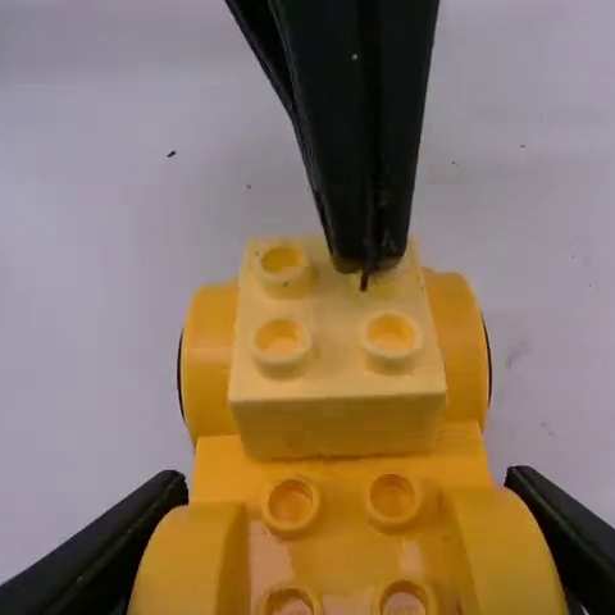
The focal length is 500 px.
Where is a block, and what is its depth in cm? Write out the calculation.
Position in the image: (338, 377)
Opposite edges: (232, 351), (437, 342)
Apparent size = sqrt((437 - 232)^2 + (351 - 342)^2) = 205 px
Real size: about 3.2 cm
Depth = focal length * real size / apparent size = 500 * 3.2 / 205 = 7.8 cm
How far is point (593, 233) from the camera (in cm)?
15.4
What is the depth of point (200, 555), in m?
0.068
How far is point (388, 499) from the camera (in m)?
0.082
